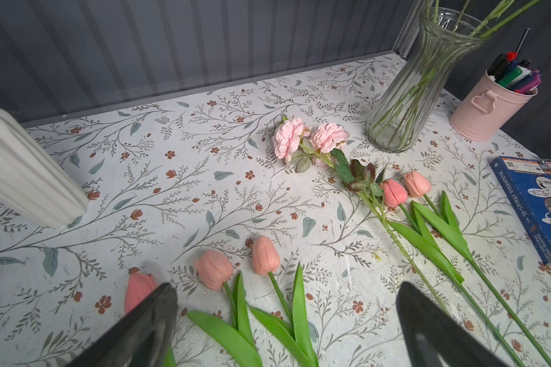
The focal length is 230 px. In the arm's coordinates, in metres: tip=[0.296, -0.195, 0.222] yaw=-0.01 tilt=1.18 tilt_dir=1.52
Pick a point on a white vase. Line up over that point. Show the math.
White vase: at (16, 186)
Where the gripper would land: (266, 342)
Offset right in the picture ≈ -0.270 m
Offset up in the picture ≈ 0.115 m
Picture right, in the arm's axes = (cos(yaw), sin(yaw)) = (cos(-0.01), sin(-0.01)) = (1.000, -0.010)
Picture up, in the arm's axes = (-sin(yaw), cos(yaw)) = (0.010, 1.000)
Move = offset right * picture right + offset up * picture up = -0.270 * (1.000, -0.010) + 0.115 * (0.010, 1.000) = (-0.269, 0.118) m
Target = tip + move = (0.296, -0.195) + (-0.269, 0.118) = (0.027, -0.077) m
Length of the move = sqrt((-0.269)^2 + 0.118^2) = 0.294 m
Lined up to begin with (within 0.02 m)? 0.294 >= 0.02, so no
